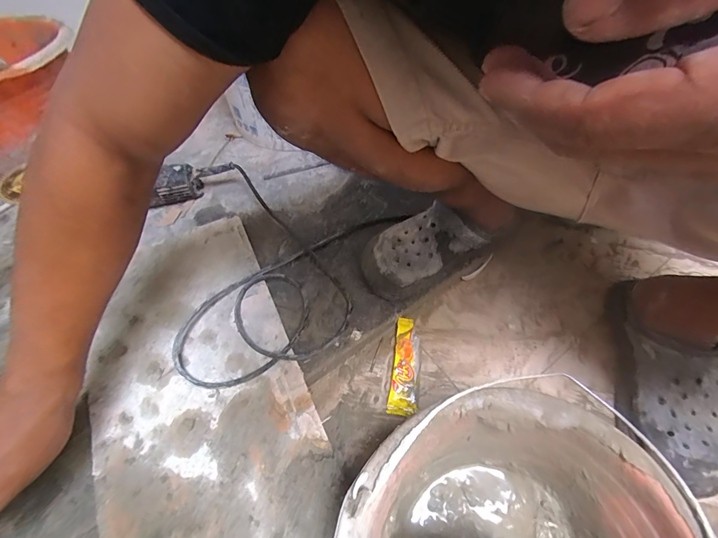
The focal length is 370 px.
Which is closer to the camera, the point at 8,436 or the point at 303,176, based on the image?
the point at 8,436

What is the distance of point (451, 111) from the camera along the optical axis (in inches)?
10.18

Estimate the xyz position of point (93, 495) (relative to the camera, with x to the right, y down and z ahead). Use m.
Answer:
(-0.277, 0.237, 0.385)

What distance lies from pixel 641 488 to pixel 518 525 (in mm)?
125

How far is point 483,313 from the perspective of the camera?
523 mm

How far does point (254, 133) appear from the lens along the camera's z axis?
0.70m

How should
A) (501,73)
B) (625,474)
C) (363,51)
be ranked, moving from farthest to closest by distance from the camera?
(625,474) > (363,51) > (501,73)

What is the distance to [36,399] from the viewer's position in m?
0.31

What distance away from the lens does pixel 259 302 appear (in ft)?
1.63

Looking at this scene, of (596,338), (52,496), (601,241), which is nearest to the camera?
(52,496)

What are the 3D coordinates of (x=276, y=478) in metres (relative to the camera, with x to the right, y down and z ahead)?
(-0.086, 0.217, 0.381)

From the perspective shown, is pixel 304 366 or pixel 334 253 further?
pixel 334 253

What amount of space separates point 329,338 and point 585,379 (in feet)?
1.08

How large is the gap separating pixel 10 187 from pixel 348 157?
1.837ft

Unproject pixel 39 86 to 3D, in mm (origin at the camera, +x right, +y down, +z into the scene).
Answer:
(-481, -276, 555)

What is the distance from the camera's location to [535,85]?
13.1cm

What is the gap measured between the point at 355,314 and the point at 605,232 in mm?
430

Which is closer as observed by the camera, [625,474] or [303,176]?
[625,474]

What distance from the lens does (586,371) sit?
1.549 feet

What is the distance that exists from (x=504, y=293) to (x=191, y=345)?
1.427 ft

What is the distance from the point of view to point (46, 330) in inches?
11.58

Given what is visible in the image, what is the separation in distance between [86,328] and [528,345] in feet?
1.63

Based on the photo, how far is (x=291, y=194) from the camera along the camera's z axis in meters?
0.65
